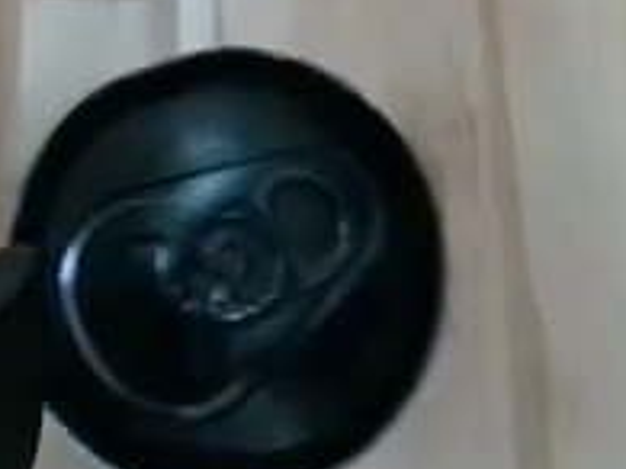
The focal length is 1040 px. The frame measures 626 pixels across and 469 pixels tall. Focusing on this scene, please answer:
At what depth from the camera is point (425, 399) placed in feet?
0.96

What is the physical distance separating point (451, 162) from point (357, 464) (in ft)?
0.29

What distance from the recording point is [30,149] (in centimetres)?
28.0

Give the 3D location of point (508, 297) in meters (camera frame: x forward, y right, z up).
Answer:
(0.301, 0.055, -0.017)

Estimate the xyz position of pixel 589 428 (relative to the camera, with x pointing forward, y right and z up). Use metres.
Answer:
(0.302, 0.076, -0.053)

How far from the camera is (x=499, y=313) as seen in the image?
30.0 centimetres

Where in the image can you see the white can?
(229, 274)

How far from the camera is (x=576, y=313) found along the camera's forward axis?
0.30 metres

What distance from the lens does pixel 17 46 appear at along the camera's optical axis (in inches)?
11.08

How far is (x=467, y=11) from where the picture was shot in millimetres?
307

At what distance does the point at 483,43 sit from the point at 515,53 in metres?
0.01

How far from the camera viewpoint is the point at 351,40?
299 mm

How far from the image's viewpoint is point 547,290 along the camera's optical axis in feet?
0.99

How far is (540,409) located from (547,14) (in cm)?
11.5

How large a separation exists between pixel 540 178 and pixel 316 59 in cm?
7.4
